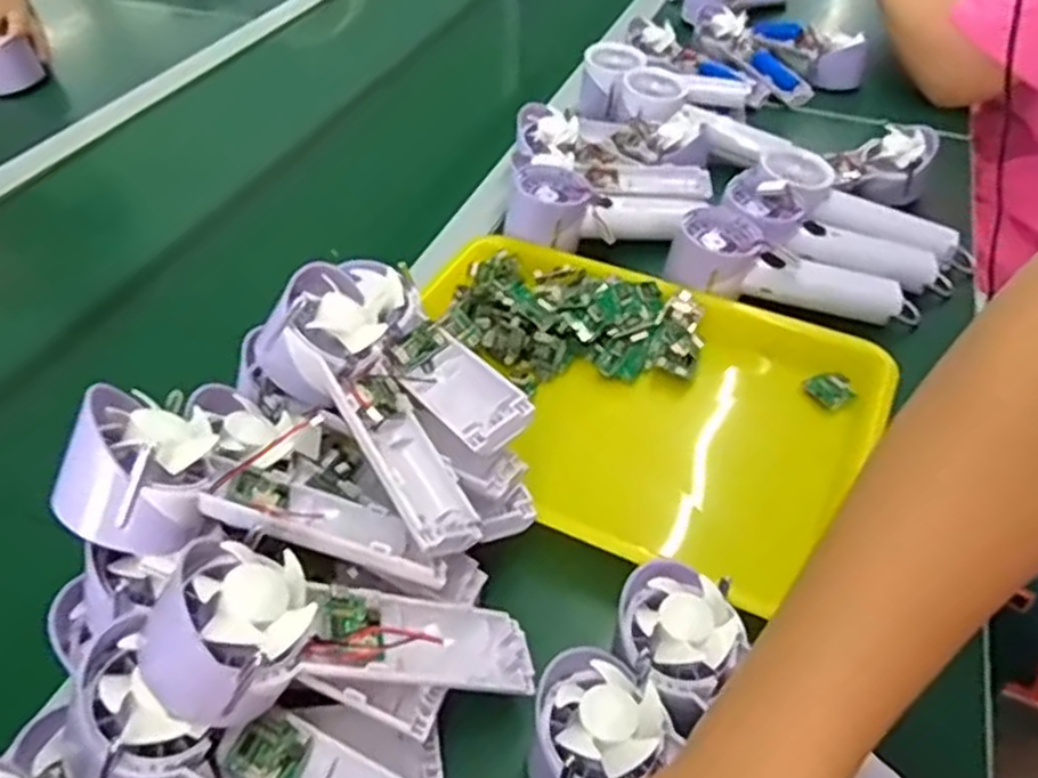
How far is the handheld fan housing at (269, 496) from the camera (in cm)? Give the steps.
Edges: (52, 513), (452, 560)
Real span: about 18.9 cm
Span in the image = sqrt((452 - 52)^2 + (560 - 513)^2) = 403 px
Focal length: about 830 px
Distance = focal length * real span / span in the image = 830 * 18.9 / 403 = 38.9 cm
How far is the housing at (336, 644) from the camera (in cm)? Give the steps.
Edges: (146, 620), (532, 691)
Real span: about 17.3 cm
Span in the image = sqrt((532 - 146)^2 + (691 - 620)^2) = 392 px
Distance = focal length * real span / span in the image = 830 * 17.3 / 392 = 36.6 cm
